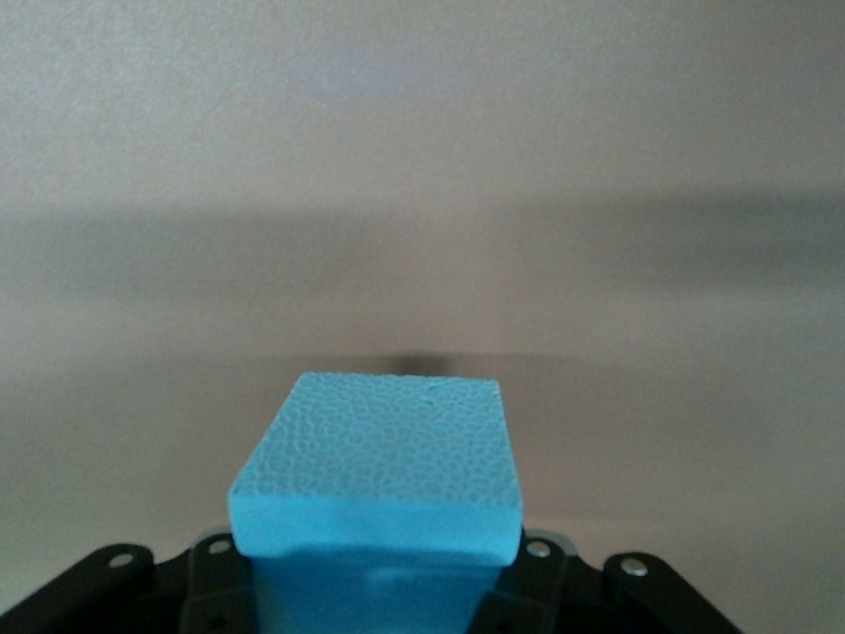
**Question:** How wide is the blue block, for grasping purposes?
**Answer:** 2.3 in.

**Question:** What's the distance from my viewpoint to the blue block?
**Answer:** 4.4 in.

